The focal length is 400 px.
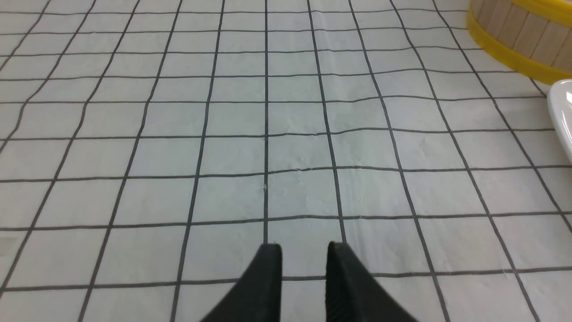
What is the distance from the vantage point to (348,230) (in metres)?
0.254

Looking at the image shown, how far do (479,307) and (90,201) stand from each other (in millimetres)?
244

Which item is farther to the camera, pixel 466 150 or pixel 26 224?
pixel 466 150

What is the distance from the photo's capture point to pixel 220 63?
376 mm

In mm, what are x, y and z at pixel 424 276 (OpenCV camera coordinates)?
(78, 64, 234)

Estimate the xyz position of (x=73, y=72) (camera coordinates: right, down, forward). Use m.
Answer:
(-0.191, -0.083, 0.360)

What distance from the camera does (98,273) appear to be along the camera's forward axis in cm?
23.0

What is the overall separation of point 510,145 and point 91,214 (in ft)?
0.996

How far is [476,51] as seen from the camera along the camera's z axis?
401mm

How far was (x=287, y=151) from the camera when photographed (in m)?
0.300

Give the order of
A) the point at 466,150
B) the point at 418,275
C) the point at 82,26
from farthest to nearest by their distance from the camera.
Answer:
1. the point at 82,26
2. the point at 466,150
3. the point at 418,275

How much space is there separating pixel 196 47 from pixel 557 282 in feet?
1.134

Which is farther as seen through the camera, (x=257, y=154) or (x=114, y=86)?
(x=114, y=86)

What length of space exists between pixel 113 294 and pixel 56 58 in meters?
0.258

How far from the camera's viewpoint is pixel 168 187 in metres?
0.275

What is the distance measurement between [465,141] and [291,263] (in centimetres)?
17.2

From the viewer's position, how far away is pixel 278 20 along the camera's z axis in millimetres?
432

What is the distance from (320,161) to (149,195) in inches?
4.75

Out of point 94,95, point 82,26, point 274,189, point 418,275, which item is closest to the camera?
point 418,275

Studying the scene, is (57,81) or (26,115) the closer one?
(26,115)

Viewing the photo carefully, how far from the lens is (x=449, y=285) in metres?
0.231

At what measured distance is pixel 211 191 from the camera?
0.273m

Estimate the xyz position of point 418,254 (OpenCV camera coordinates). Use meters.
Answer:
(0.078, 0.054, 0.244)
